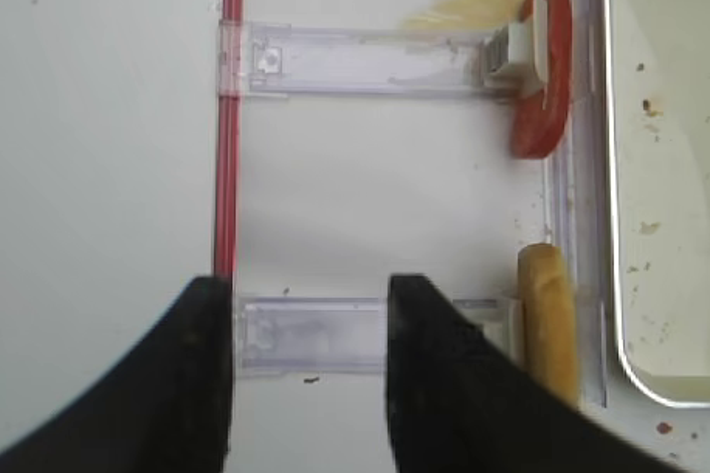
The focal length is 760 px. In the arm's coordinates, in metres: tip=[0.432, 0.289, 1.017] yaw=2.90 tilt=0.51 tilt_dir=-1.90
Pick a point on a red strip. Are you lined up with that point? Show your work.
Red strip: pixel (227, 183)
Spot straight below the gripper: (280, 279)
Offset right in the picture ≈ -0.026 m
Offset up in the picture ≈ 0.047 m
Picture right, in the arm's axes = (cos(yaw), sin(yaw)) = (cos(2.90), sin(2.90)) = (-0.971, 0.239)
Picture up, in the arm's axes = (-sin(yaw), cos(yaw)) = (-0.239, -0.971)
Move = offset right · picture right + offset up · picture up = -0.026 · (-0.971, 0.239) + 0.047 · (-0.239, -0.971) = (0.014, -0.052) m
New position = tip + move = (0.432, 0.289) + (0.014, -0.052) = (0.446, 0.237) m
Length of the move = √(0.014² + (-0.052)²) = 0.054 m
Lined up (within 0.02 m)? 0.054 ≥ 0.02, so no
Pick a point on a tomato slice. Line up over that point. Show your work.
Tomato slice: pixel (543, 112)
Spot straight below the gripper: (280, 279)
Offset right in the picture ≈ 0.118 m
Offset up in the picture ≈ 0.073 m
Picture right, in the arm's axes = (cos(yaw), sin(yaw)) = (cos(2.90), sin(2.90)) = (-0.971, 0.239)
Picture up, in the arm's axes = (-sin(yaw), cos(yaw)) = (-0.239, -0.971)
Move = offset right · picture right + offset up · picture up = 0.118 · (-0.971, 0.239) + 0.073 · (-0.239, -0.971) = (-0.132, -0.043) m
New position = tip + move = (0.432, 0.289) + (-0.132, -0.043) = (0.300, 0.246) m
Length of the move = √((-0.132)² + (-0.043)²) = 0.139 m
Lined up before the move (within 0.02 m)? 0.139 ≥ 0.02, so no
